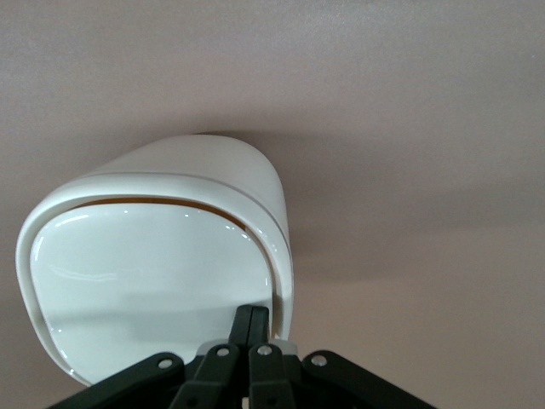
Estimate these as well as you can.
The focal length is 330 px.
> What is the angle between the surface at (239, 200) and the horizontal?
Approximately 74 degrees.
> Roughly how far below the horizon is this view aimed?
Approximately 67 degrees.
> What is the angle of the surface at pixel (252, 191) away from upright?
Approximately 5 degrees.
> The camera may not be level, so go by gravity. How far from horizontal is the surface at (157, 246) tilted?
Approximately 1 degree.
